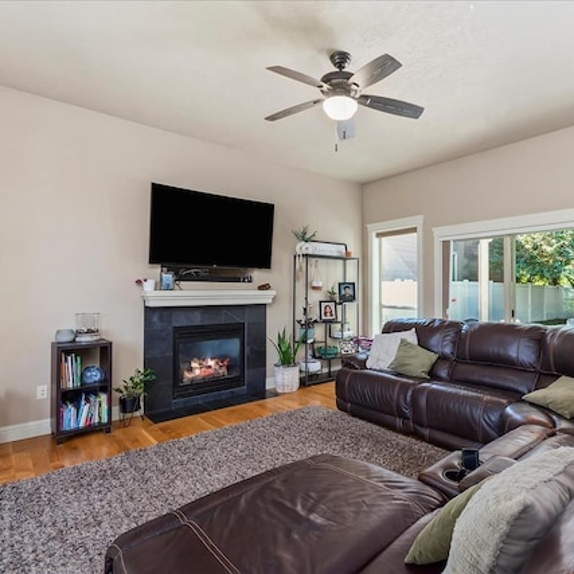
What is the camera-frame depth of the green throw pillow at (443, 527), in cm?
96.7
